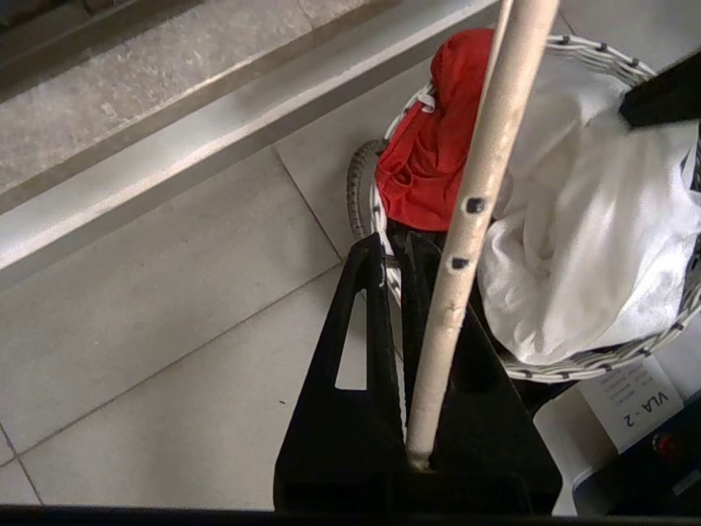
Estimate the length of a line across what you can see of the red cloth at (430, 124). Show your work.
Real size ~ 18.9 cm
Endpoints: (406, 224), (453, 35)
Size in the image = sqrt((453 - 406)**2 + (224 - 35)**2) = 195 px
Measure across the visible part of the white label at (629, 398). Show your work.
Real size ~ 9.9 cm
Endpoints: (598, 419), (666, 375)
Size in the image = sqrt((666 - 598)**2 + (419 - 375)**2) = 81 px
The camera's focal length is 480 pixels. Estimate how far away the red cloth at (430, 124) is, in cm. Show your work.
Depth = focal length * real size / size in the image = 480 * 18.9 / 195 = 46.5 cm
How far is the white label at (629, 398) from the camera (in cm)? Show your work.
Depth = focal length * real size / size in the image = 480 * 9.9 / 81 = 58.7 cm
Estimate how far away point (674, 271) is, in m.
0.404
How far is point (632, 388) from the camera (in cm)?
55.4
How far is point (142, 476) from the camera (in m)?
0.755
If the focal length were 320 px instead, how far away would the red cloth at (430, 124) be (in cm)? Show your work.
Depth = focal length * real size / size in the image = 320 * 18.9 / 195 = 31.0 cm
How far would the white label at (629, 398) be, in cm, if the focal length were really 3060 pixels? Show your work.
Depth = focal length * real size / size in the image = 3060 * 9.9 / 81 = 374.0 cm
